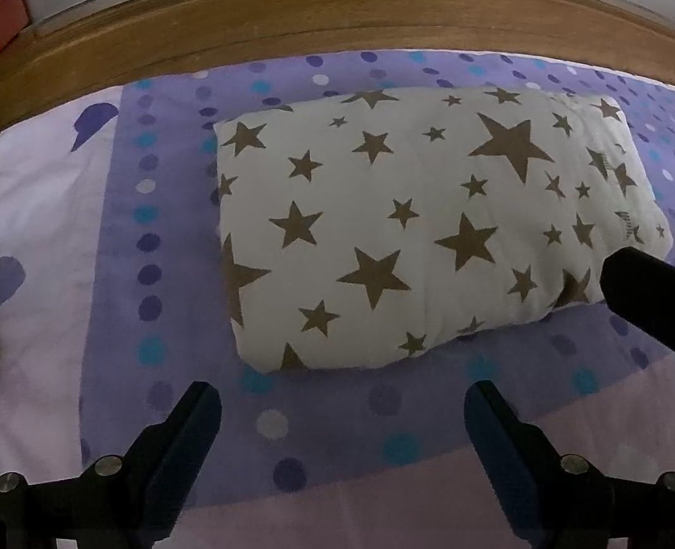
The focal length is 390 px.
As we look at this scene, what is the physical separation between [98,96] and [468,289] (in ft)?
0.81

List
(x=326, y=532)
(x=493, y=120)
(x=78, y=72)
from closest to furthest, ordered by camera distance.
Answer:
(x=326, y=532)
(x=493, y=120)
(x=78, y=72)

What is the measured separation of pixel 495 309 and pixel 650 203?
0.345 ft

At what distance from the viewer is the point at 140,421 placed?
0.12 m

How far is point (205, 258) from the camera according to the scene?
15.6 centimetres

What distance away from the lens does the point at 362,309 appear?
115mm

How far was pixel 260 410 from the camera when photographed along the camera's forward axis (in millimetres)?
124

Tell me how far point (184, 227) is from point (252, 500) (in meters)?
0.12

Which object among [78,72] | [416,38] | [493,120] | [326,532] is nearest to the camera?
[326,532]

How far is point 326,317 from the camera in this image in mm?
113

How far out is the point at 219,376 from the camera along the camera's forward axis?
0.426 ft

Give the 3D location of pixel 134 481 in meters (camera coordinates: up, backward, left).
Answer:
(-0.043, -0.065, 0.043)

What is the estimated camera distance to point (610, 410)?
12.0 cm

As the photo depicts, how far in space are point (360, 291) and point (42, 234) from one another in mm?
167

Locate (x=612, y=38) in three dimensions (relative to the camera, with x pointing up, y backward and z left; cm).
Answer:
(24.0, -25.9, -27.5)

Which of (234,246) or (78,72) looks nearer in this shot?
(234,246)

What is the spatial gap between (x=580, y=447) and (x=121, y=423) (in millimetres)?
171

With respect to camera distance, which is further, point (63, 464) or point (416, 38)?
point (416, 38)

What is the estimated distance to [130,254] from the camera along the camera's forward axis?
0.511 feet

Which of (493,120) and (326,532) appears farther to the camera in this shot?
(493,120)

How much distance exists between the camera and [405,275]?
0.12 meters

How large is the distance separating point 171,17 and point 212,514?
253mm

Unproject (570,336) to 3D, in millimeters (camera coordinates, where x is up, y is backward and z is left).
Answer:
(-26, -139, -97)
